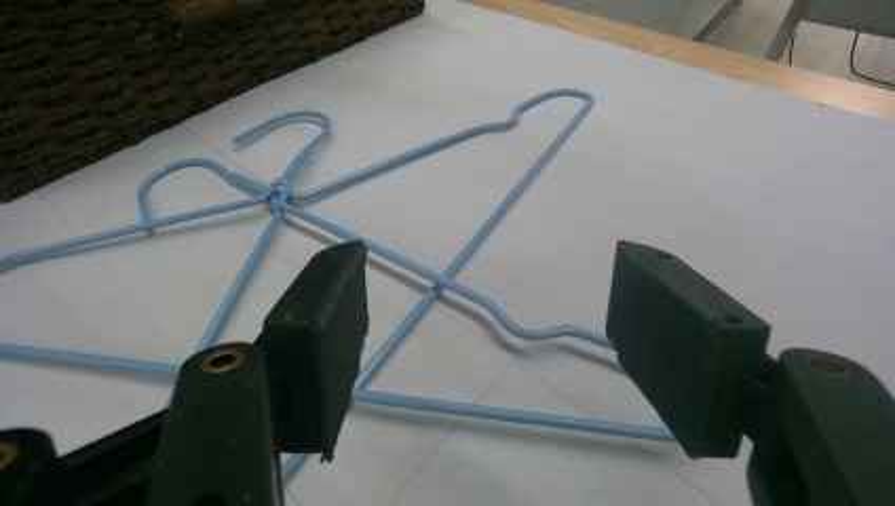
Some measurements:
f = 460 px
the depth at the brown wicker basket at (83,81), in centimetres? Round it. ~27 centimetres.
